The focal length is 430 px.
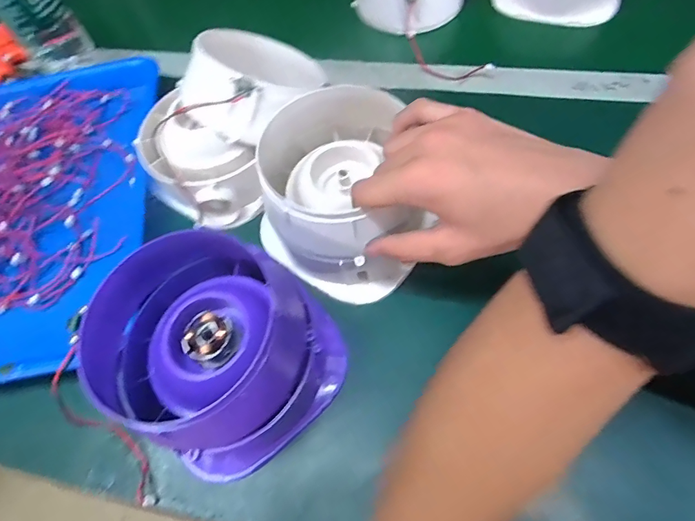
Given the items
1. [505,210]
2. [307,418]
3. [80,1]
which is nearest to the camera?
[505,210]

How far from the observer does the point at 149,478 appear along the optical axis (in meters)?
0.30

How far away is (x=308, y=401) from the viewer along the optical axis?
30.9 centimetres

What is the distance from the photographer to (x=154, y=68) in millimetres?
449

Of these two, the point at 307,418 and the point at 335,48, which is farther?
the point at 335,48

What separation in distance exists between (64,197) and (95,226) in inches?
2.33

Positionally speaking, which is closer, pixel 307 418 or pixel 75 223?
pixel 307 418

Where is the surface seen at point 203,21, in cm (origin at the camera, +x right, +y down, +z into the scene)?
(-36.9, -61.5, 106.3)

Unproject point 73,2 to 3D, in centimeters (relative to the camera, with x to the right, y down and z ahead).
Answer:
(-61.2, -58.0, 93.0)

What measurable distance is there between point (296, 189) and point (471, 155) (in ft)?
0.48

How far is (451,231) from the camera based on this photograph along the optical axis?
0.792 feet

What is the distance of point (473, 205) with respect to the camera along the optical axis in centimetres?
22.7

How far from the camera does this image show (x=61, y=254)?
37.7 centimetres

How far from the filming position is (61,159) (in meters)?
0.43

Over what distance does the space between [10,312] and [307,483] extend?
11.16 inches

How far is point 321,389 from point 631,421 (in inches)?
8.14

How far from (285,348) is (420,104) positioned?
0.18 m

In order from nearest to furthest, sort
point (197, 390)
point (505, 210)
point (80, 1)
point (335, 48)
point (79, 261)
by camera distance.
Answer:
point (505, 210) < point (197, 390) < point (79, 261) < point (80, 1) < point (335, 48)

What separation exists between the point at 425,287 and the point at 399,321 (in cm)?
3.3

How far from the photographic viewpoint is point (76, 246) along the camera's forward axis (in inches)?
15.01

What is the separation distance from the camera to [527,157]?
0.22m

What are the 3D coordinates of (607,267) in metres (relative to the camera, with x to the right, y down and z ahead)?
(0.074, 0.002, 0.121)

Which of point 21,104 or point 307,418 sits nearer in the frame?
point 307,418
